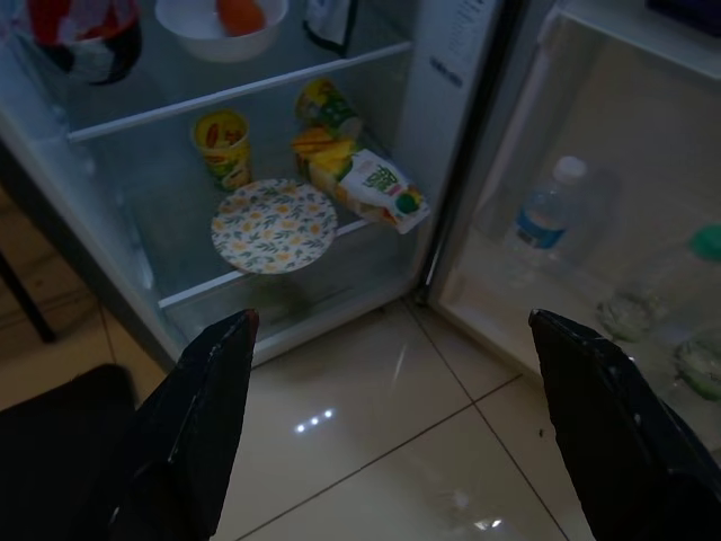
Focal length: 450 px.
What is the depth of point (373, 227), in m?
0.573
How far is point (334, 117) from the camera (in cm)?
58.1
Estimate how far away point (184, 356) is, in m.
0.083
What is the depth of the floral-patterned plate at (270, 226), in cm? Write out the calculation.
Actual span ≈ 14.9 cm
Endpoints: (212, 226), (336, 226)
Span in pixels = 336 - 212 = 124 px
Distance from the camera = focal length · actual span / span in pixels = 450 · 14.9 / 124 = 54.1 cm
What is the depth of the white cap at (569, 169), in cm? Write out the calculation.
Actual span ≈ 2.7 cm
Endpoints: (555, 165), (585, 175)
Span in pixels = √((585 - 555)² + (175 - 165)²) = 32 px
Distance from the camera = focal length · actual span / span in pixels = 450 · 2.7 / 32 = 38.0 cm
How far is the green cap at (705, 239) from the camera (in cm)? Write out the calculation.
Actual span ≈ 2.5 cm
Endpoints: (705, 227), (705, 258)
Span in pixels = 258 - 227 = 31 px
Distance from the camera = focal length · actual span / span in pixels = 450 · 2.5 / 31 = 36.3 cm
